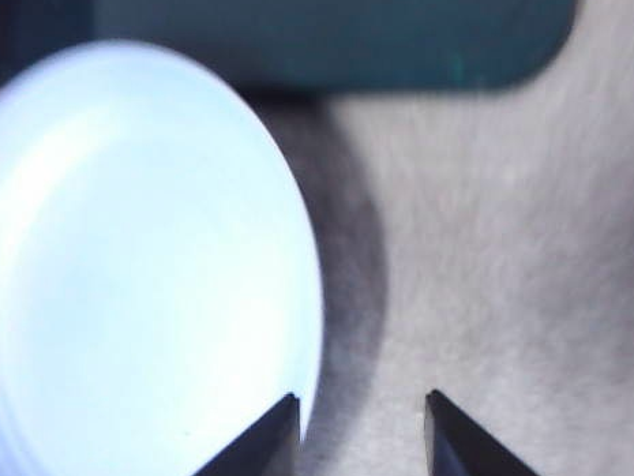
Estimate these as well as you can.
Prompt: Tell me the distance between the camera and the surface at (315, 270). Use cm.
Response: 18.8 centimetres.

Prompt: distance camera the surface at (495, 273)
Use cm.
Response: 18.0 centimetres.

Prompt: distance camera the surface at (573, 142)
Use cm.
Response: 17.4 centimetres.

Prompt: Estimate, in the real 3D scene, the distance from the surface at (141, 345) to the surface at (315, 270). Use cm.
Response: 9.1 centimetres.

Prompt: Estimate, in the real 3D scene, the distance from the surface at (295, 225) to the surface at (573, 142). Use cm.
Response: 8.9 centimetres.

